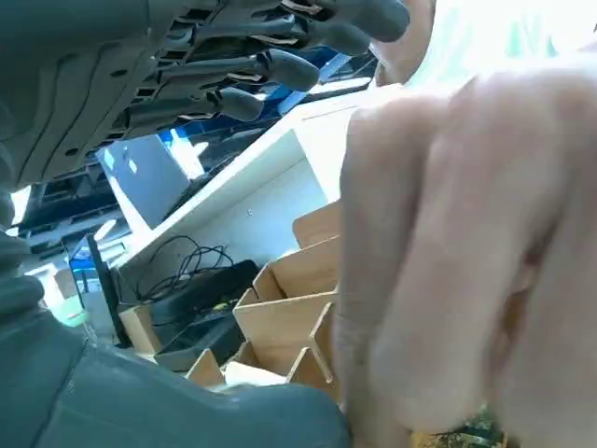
(1) Which is nearest the camera out of point [520, 53] and point [299, 305]?
(A) point [299, 305]
(B) point [520, 53]
Solution: (A) point [299, 305]
(2) How far off is the box dividers located at [284, 308] from whoever took this picture?
(A) 230 millimetres
(B) 145 millimetres
(C) 365 millimetres
(D) 580 millimetres
Solution: (A) 230 millimetres
(3) Which is closer to where the photo was taken from, point [484, 49] or point [215, 379]?
(A) point [215, 379]
(B) point [484, 49]
Solution: (A) point [215, 379]
(4) How far is point [288, 327] from me, looking through this camera?
(A) 76 millimetres
(B) 134 millimetres
(C) 234 millimetres
(D) 44 millimetres
Solution: (C) 234 millimetres
(5) Where along the depth axis is point [275, 339], counting from the camera?
(A) 411 millimetres
(B) 248 millimetres
(C) 681 millimetres
Solution: (B) 248 millimetres
